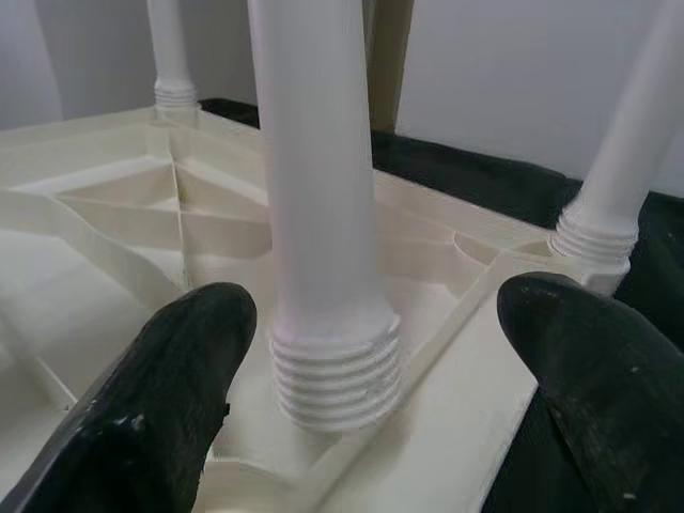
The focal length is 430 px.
what's the real distance the point at x=176, y=100 to the point at x=612, y=419
Give it in inches. Just the number.

17.6

Is the point at x=176, y=100 nearer the camera than the point at x=612, y=419 is?

No.

How far is the point at x=161, y=129 from the point at x=354, y=461, in inches? Just the number.

14.4

What's the z-distance of the point at x=182, y=139 from the camera, in inches? Just the number.

16.1

How far back is the point at x=161, y=129 relative to the point at x=62, y=251, as seen by the camera, in inches? Just the number.

5.7

